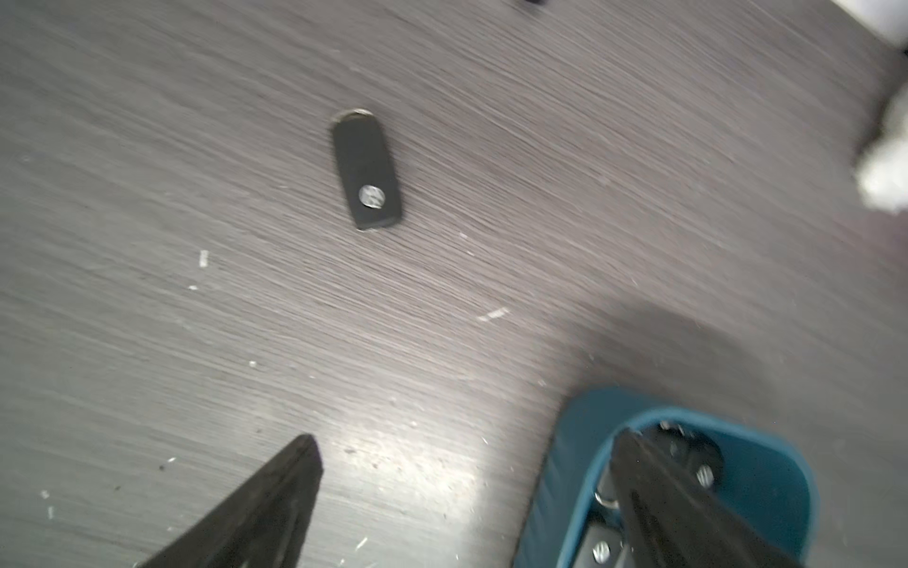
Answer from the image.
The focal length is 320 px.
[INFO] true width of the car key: 3.5 centimeters
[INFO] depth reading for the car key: 19.1 centimeters
